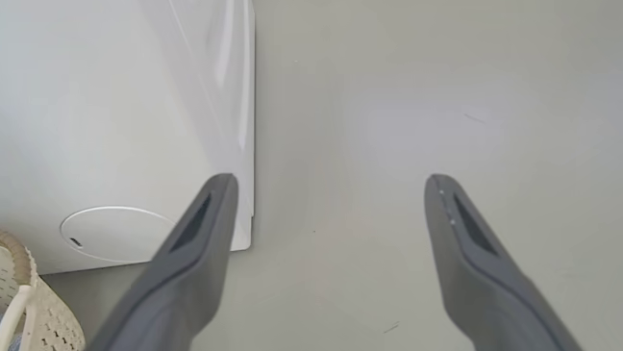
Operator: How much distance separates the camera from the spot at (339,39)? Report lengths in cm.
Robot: Seen from the camera, the spot at (339,39) lies at a depth of 68.5 centimeters.
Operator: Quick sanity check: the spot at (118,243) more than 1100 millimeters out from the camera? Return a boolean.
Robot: False
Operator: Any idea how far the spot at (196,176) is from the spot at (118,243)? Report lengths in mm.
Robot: Taking depth into account, the spot at (196,176) and the spot at (118,243) are 134 millimeters apart.
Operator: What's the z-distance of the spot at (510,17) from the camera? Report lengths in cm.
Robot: Seen from the camera, the spot at (510,17) lies at a depth of 66.5 centimeters.
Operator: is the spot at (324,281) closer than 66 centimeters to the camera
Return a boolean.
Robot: True
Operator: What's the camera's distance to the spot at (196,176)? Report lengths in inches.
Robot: The range from the camera to the spot at (196,176) is 15.3 inches.
